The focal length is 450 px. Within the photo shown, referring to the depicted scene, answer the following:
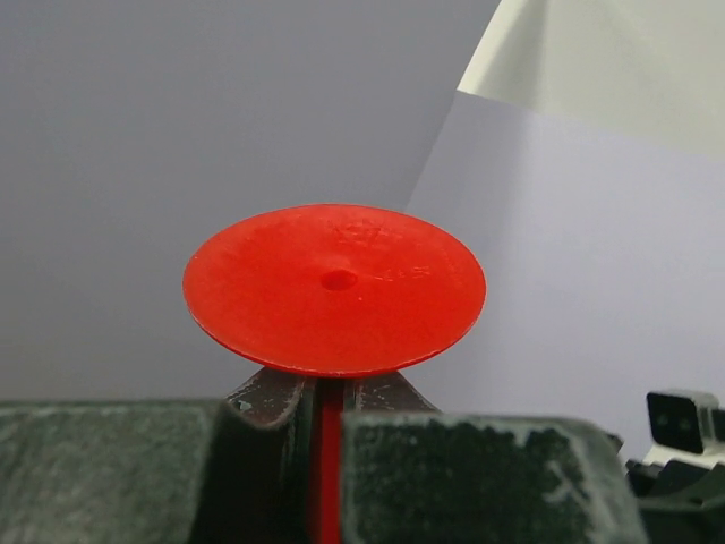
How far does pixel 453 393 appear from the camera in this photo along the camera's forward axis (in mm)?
796

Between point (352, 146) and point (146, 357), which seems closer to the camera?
point (146, 357)

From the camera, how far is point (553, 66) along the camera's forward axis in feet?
2.63

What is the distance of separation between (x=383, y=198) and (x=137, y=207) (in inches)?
17.66

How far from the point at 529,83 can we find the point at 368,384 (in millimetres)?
887

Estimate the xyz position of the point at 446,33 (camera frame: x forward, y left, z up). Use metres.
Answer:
(0.802, -0.156, 0.440)

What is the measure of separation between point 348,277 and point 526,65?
883mm

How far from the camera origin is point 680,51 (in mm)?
678

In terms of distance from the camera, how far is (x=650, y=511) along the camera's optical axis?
0.24 metres

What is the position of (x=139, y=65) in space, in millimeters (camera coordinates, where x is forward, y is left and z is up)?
(511, 258, 244)

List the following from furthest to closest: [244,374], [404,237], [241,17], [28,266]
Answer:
[244,374], [241,17], [28,266], [404,237]

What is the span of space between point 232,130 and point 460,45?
0.49 metres

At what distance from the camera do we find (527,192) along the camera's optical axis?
2.501ft

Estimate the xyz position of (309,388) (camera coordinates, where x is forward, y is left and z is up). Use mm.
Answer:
(84, 10, -21)

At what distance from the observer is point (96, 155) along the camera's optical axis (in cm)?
52.4

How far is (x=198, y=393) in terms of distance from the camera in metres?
0.78

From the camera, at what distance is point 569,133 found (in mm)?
730

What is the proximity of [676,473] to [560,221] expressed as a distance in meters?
0.49

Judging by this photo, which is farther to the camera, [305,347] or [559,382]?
[559,382]

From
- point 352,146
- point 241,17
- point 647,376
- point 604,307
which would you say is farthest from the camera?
point 352,146

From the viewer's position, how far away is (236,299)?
10.3cm

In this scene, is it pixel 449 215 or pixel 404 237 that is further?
pixel 449 215

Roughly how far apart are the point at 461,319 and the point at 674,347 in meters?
0.65
